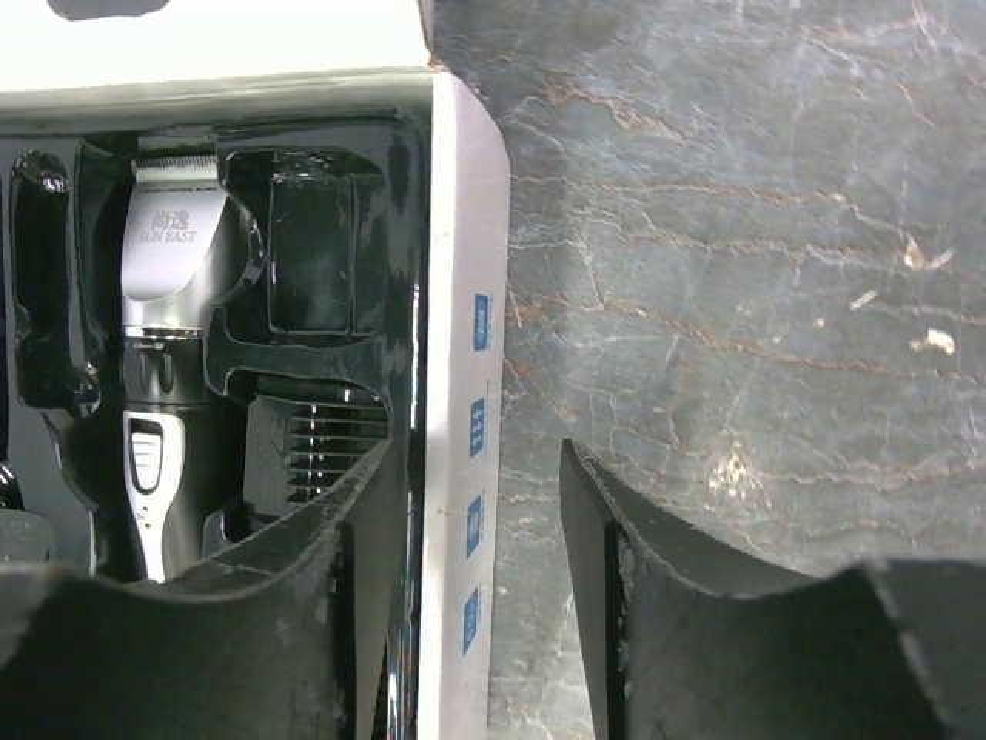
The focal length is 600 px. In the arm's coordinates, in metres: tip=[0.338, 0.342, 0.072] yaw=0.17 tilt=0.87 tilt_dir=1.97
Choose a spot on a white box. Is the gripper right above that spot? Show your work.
White box: pixel (196, 47)
Where the gripper would land: (528, 429)
Offset right in the image ≈ -0.074 m
Offset up in the image ≈ 0.106 m
Image right, in the arm's axes = (cos(yaw), sin(yaw)) = (cos(0.17), sin(0.17)) = (0.986, 0.169)
Image up, in the arm's axes = (-sin(yaw), cos(yaw)) = (-0.169, 0.986)
Move = offset right × image right + offset up × image up = -0.074 × (0.986, 0.169) + 0.106 × (-0.169, 0.986) = (-0.091, 0.092) m
Goal = tip + move = (0.338, 0.342) + (-0.091, 0.092) = (0.247, 0.434) m
Distance to move = √((-0.091)² + 0.092²) = 0.129 m
Lined up (within 0.02 m)? 0.129 ≥ 0.02, so no
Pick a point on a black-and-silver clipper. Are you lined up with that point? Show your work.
Black-and-silver clipper: pixel (182, 261)
Where the gripper would land: (528, 429)
Offset right in the image ≈ -0.096 m
Offset up in the image ≈ 0.054 m
Image right, in the arm's axes = (cos(yaw), sin(yaw)) = (cos(0.17), sin(0.17)) = (0.986, 0.169)
Image up, in the arm's axes = (-sin(yaw), cos(yaw)) = (-0.169, 0.986)
Move = offset right × image right + offset up × image up = -0.096 × (0.986, 0.169) + 0.054 × (-0.169, 0.986) = (-0.104, 0.037) m
Goal = tip + move = (0.338, 0.342) + (-0.104, 0.037) = (0.234, 0.379) m
Distance to move = √((-0.104)² + 0.037²) = 0.110 m
Lined up (within 0.02 m)? 0.110 ≥ 0.02, so no
